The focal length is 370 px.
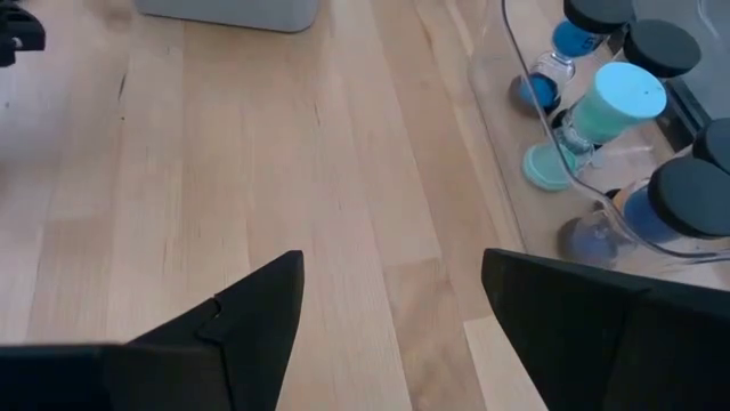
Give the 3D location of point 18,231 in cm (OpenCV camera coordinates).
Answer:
(-24.6, 1.9, 26.2)

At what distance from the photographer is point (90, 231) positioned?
0.872ft

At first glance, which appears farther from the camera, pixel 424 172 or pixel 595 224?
pixel 424 172

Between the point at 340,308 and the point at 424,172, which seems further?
the point at 424,172

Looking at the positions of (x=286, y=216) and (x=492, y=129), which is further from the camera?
(x=492, y=129)

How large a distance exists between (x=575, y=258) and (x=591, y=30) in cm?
16.4

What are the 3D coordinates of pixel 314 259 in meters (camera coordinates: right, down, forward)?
(-0.036, 0.040, 0.269)

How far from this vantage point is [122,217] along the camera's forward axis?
272 millimetres

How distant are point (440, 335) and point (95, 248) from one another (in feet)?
0.821

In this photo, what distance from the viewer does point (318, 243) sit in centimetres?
27.5

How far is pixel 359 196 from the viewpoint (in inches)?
11.54

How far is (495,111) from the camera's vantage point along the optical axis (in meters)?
0.338

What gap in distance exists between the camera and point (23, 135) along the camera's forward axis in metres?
0.295

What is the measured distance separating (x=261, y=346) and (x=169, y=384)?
29mm

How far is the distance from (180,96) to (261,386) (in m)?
0.313

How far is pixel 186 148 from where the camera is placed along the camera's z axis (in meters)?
0.300

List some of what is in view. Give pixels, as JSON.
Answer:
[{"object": "clear tray", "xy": [519, 109]}]

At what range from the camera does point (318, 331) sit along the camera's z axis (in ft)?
0.816
